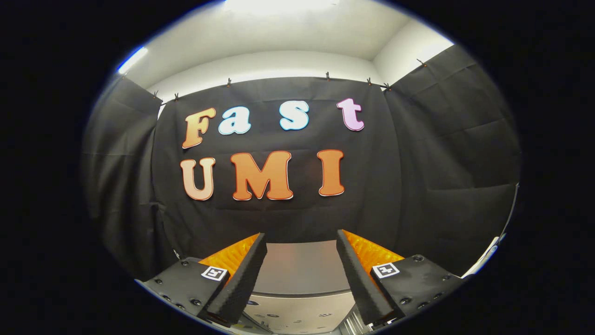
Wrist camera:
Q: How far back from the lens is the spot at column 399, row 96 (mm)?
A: roughly 930 millimeters
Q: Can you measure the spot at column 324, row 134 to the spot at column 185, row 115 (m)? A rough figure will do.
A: roughly 1.15 meters
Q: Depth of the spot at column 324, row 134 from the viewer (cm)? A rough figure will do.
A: roughly 93 centimeters
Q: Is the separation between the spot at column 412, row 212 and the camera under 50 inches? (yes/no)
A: yes
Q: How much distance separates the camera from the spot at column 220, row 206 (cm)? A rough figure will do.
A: roughly 83 centimeters
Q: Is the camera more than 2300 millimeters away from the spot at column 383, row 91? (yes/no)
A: no
